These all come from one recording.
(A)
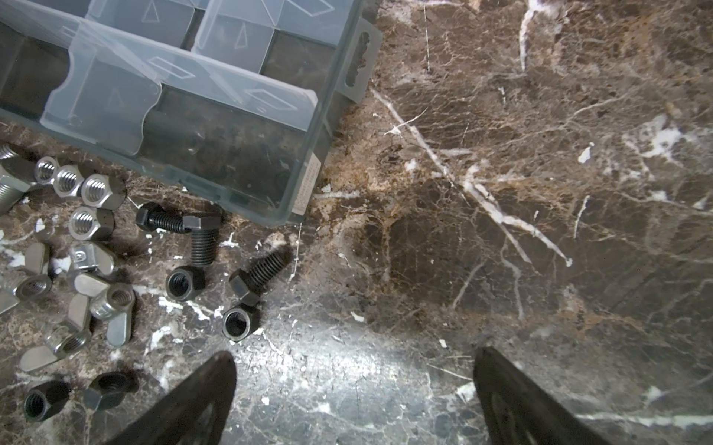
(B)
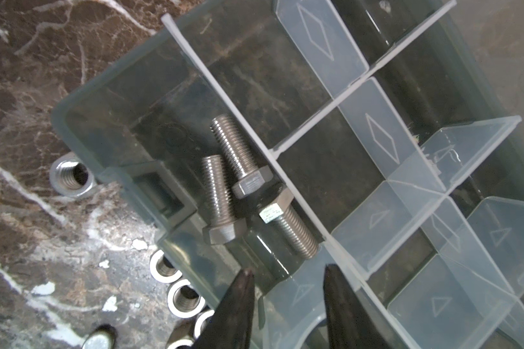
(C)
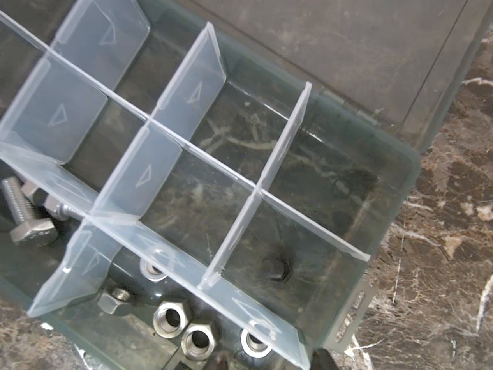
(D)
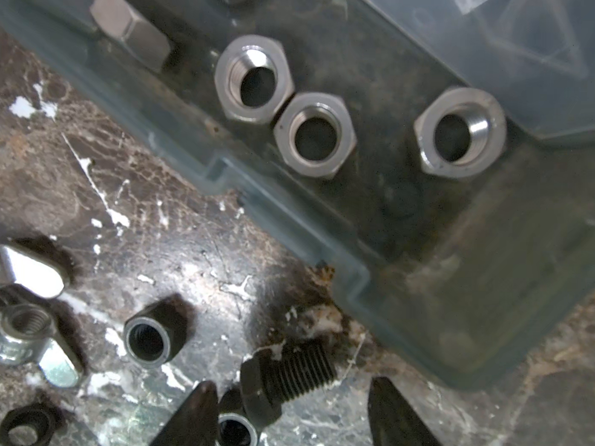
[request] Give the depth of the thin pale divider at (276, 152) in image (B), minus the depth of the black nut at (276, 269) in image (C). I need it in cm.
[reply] -9.8 centimetres
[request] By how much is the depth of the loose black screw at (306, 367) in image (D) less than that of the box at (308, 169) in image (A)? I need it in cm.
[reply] 3.5 centimetres
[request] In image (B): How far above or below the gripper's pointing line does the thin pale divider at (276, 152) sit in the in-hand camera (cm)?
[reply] up by 4.2 centimetres
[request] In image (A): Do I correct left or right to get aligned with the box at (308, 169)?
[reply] left
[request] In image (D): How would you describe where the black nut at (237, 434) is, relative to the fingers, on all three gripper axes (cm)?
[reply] left by 2.3 centimetres, then down by 3.7 centimetres, then forward by 1.0 centimetres
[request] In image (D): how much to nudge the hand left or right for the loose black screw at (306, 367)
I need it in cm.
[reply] right by 0.6 centimetres
